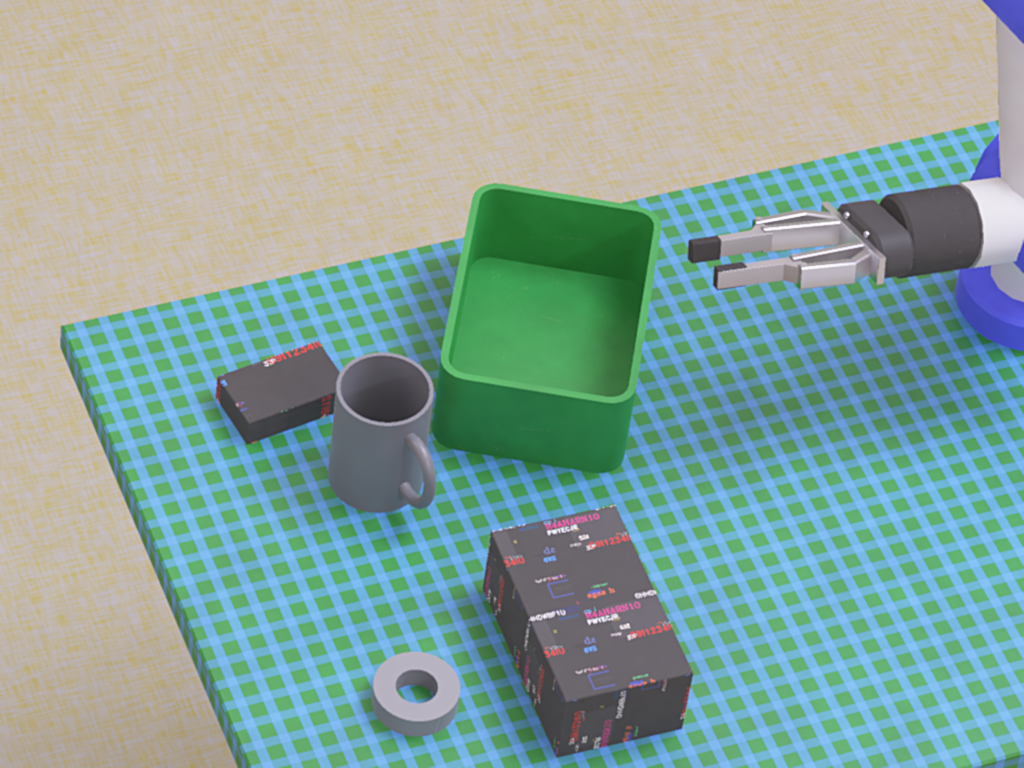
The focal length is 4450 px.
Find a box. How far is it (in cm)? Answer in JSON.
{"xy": [279, 392], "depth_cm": 346.8}
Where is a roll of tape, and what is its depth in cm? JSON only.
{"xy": [415, 713], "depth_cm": 328.2}
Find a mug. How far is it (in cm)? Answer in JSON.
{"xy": [382, 434], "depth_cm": 336.2}
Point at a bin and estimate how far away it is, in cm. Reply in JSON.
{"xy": [546, 328], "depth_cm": 357.1}
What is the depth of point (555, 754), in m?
3.290
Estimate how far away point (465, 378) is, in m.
3.419
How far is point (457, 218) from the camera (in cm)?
455.4
